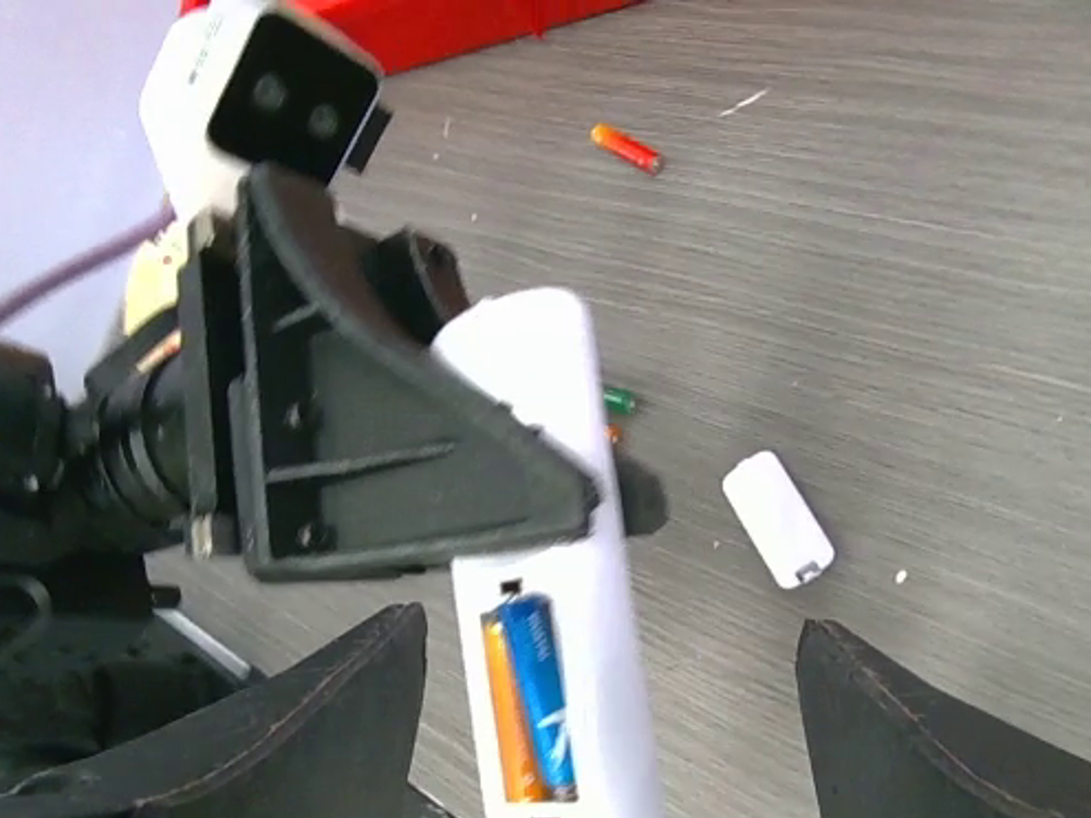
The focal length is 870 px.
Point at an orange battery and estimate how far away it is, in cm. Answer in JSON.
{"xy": [613, 142], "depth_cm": 42.5}
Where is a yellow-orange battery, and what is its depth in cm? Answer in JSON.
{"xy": [525, 788], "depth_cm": 19.5}
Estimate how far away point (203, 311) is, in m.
0.212
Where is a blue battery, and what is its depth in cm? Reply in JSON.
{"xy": [525, 618], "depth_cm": 19.2}
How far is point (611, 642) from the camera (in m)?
0.192
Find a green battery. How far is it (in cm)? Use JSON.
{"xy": [624, 397], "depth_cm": 40.4}
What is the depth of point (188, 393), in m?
0.213
